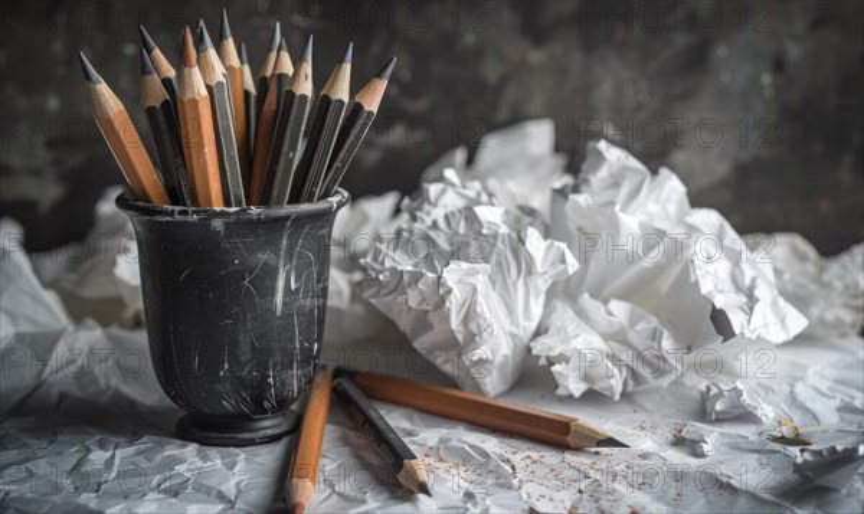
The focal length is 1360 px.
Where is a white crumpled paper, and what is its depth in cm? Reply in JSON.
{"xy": [650, 280], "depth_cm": 58.4}
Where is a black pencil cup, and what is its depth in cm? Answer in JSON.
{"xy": [235, 311], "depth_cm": 50.3}
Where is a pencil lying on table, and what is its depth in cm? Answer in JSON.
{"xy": [484, 411], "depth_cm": 53.4}
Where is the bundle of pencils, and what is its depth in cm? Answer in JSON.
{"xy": [236, 123], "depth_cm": 52.5}
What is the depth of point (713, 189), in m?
0.73
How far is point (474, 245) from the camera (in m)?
0.56
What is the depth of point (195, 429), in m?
0.52
